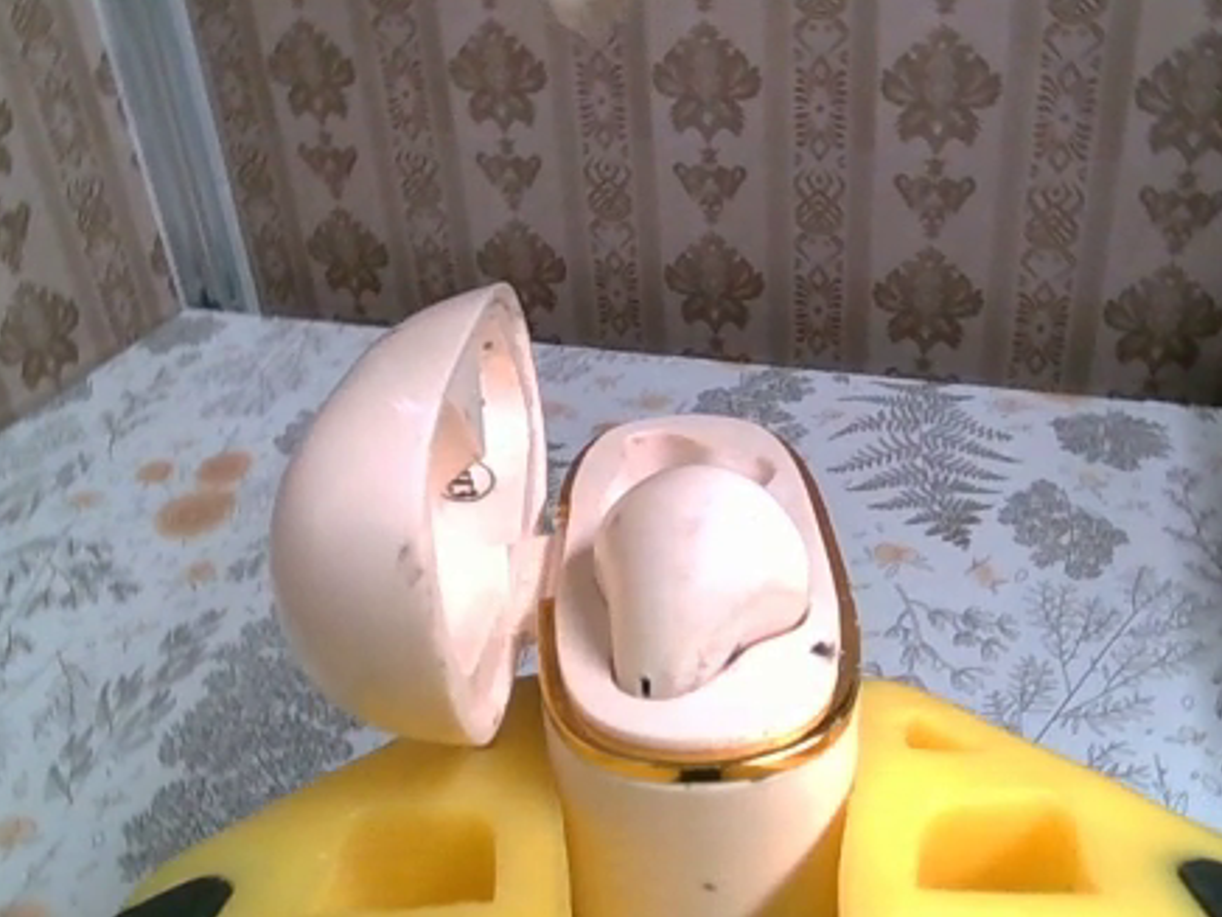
Find the true width of the cream-white seated earbud at (702, 556). Report lengths in m. 0.014 m
Tell me the distance from the camera to the cream-white seated earbud at (702, 556). Report lengths in m. Roughly 0.070 m.
Could you estimate how far the cream charging case is from the camera (m)? About 0.062 m.
